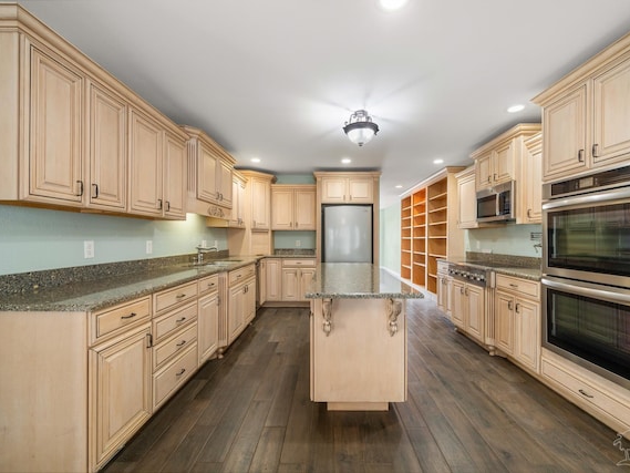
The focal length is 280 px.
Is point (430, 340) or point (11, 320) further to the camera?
point (430, 340)

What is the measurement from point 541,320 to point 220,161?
150 inches

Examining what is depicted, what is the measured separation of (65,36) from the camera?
1.86 metres

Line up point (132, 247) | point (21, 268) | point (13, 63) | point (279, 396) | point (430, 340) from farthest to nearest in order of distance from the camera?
point (430, 340)
point (132, 247)
point (279, 396)
point (21, 268)
point (13, 63)

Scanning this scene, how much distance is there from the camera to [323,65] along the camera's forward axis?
6.69 ft

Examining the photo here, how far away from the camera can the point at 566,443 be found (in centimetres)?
160

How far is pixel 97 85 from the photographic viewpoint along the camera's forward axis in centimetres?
182

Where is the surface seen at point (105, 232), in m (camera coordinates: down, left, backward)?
(-0.04, 1.66, -2.30)

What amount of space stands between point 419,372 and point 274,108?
2.87 m

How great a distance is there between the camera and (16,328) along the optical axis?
1401 mm

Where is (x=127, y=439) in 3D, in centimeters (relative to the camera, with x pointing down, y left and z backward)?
(116, 106, -165)

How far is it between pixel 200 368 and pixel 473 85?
11.5 feet

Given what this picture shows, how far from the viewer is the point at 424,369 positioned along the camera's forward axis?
2581 millimetres

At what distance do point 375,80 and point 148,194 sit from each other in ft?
6.80

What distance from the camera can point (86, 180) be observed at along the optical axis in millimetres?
1757

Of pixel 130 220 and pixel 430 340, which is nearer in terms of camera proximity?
pixel 130 220

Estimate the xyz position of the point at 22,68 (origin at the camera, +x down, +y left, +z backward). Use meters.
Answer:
(-0.81, 1.39, -1.41)

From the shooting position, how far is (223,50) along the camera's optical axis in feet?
6.28

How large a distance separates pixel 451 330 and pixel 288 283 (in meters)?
2.65

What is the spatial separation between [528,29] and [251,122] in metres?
2.45

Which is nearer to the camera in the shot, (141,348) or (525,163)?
(141,348)

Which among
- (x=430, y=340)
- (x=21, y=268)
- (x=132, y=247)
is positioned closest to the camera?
(x=21, y=268)

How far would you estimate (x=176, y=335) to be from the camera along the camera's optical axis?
217 cm
